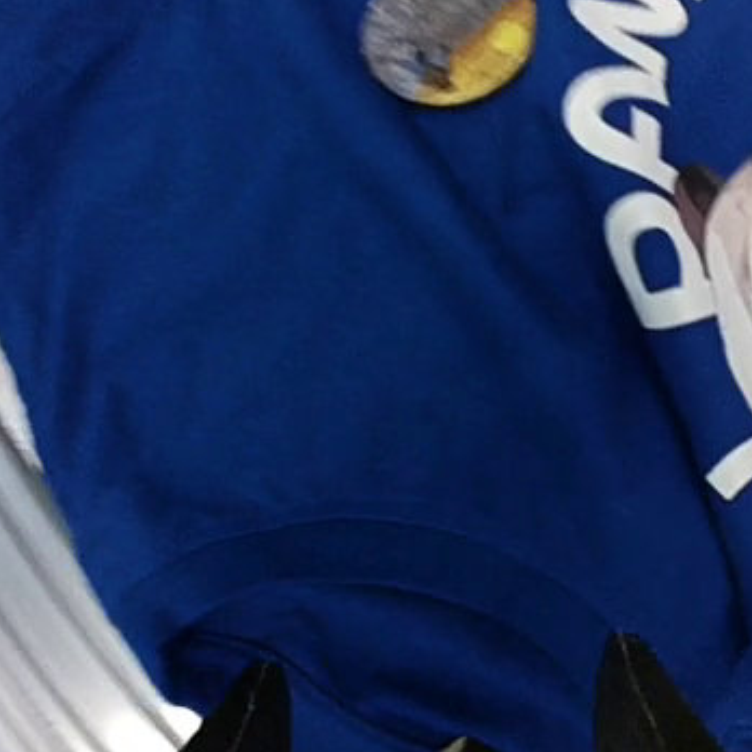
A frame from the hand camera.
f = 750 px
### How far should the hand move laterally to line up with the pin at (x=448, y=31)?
Looks like 0.8 cm to the right.

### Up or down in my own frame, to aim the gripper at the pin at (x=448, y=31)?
You'd move up.

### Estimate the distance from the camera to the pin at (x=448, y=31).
17.8 cm from the camera.

